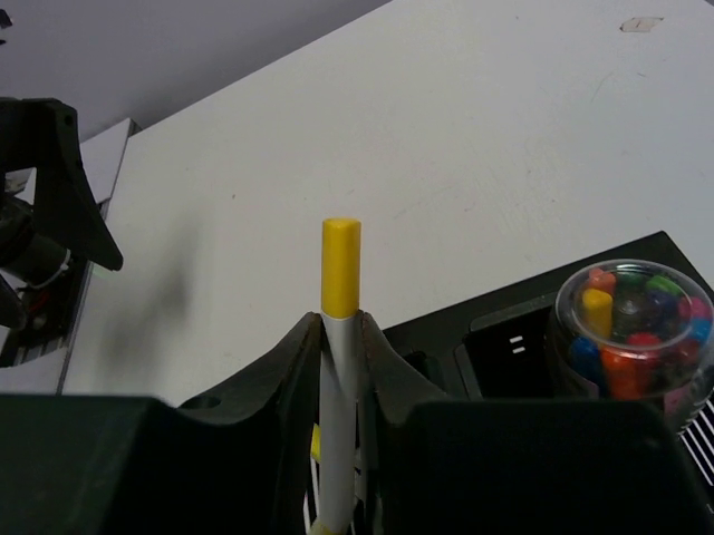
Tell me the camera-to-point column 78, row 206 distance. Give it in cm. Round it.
Its depth is about 32 cm.
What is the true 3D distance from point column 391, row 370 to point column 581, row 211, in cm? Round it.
About 29 cm, straight-line.
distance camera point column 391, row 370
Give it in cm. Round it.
9 cm, roughly.
